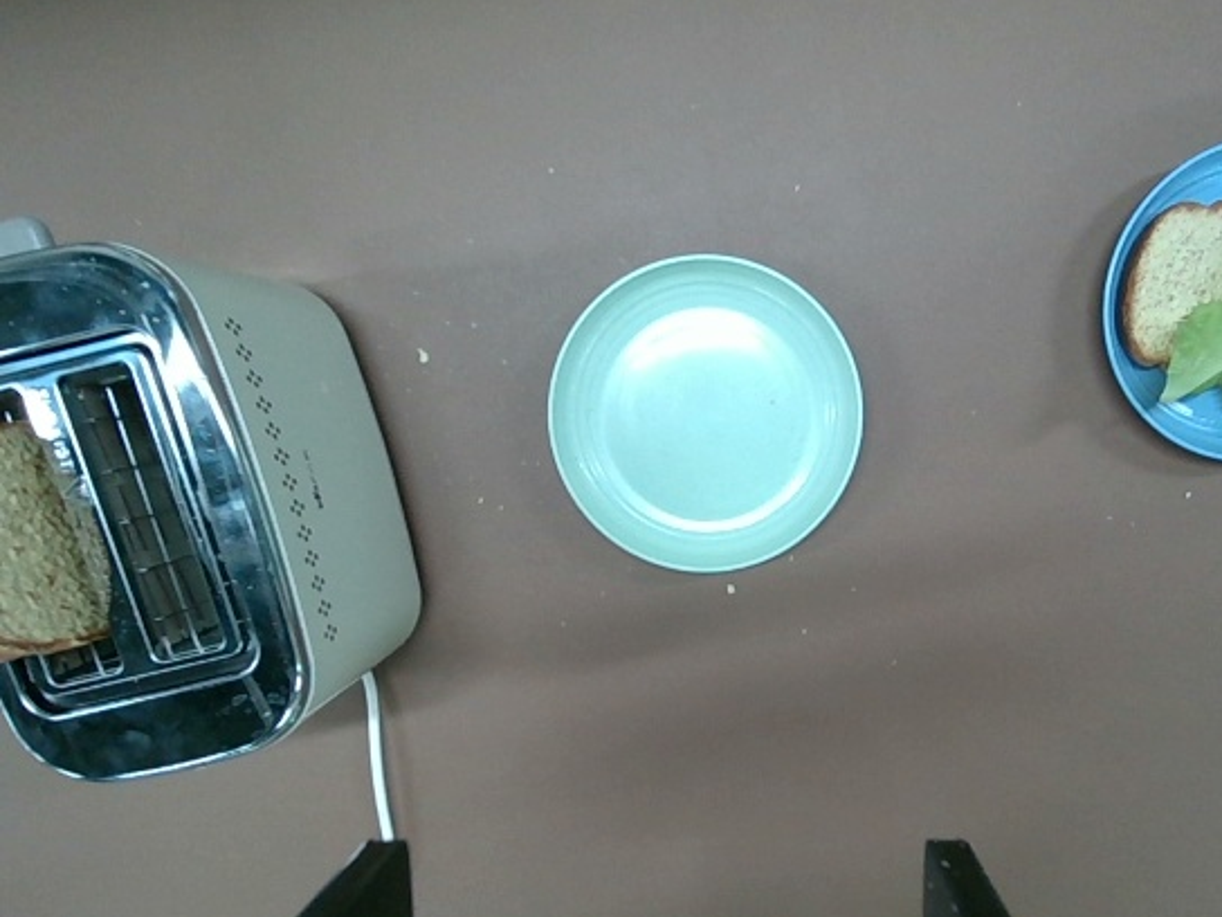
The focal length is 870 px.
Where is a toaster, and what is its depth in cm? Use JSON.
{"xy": [196, 401], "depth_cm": 39.2}
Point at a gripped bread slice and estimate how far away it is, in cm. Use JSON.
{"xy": [1191, 259], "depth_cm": 53.7}
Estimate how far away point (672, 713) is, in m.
0.606
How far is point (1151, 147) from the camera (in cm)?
54.7
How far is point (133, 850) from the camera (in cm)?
62.3
